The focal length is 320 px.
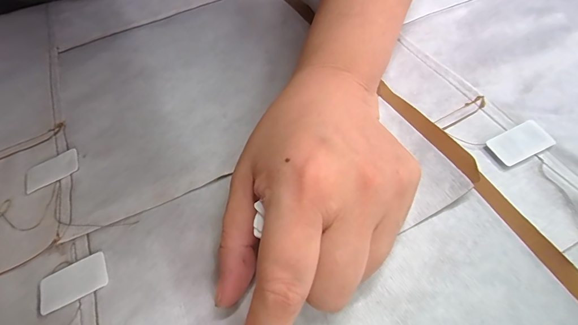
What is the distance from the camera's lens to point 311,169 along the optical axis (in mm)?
123

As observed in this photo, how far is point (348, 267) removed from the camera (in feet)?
0.406

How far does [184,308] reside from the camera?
0.502 ft

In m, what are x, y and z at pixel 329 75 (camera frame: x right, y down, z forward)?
(0.021, -0.045, 0.168)

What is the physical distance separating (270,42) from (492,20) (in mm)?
180

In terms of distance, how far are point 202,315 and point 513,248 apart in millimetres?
153

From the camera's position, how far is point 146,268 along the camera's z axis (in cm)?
16.3

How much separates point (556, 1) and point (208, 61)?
287 mm

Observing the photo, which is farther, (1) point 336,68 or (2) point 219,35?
(2) point 219,35

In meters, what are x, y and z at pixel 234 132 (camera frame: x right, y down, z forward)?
(-0.035, -0.019, 0.209)

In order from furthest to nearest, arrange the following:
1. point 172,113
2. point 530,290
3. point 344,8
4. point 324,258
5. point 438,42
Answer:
point 438,42 → point 172,113 → point 344,8 → point 530,290 → point 324,258

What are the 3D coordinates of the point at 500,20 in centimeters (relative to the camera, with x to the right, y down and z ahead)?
(17.1, -11.5, 26.2)

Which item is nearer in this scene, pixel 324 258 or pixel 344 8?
pixel 324 258

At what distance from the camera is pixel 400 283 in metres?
0.155

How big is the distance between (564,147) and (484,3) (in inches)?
6.10

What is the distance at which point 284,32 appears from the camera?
0.265m

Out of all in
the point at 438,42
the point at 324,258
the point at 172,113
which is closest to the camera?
the point at 324,258

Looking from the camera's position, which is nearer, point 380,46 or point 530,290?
point 530,290

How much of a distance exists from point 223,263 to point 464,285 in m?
0.112

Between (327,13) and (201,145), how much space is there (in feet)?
0.358

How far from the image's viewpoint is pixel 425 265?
15.9 cm

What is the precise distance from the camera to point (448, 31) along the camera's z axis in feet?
0.840

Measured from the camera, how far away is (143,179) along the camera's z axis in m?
0.192
